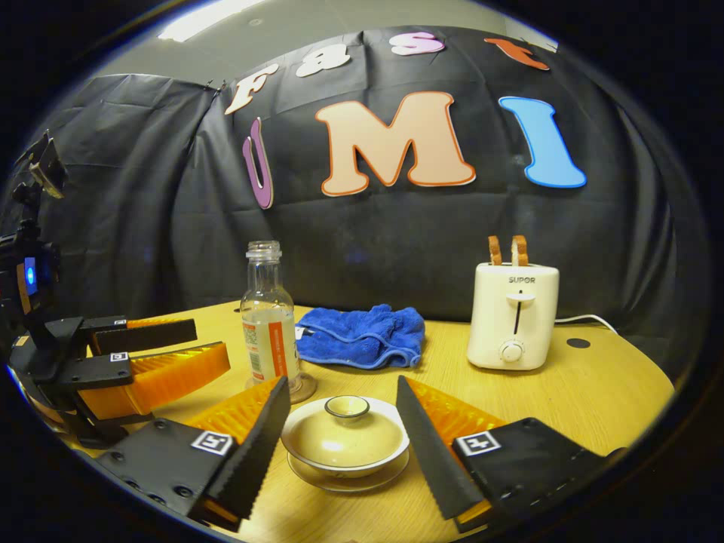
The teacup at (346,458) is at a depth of 10.4 cm.
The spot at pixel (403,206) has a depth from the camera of 56.6 cm.
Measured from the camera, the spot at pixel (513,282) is 28.3 cm away.
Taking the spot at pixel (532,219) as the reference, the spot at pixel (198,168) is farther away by 38.9 cm.
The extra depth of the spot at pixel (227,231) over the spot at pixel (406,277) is 18.7 cm.
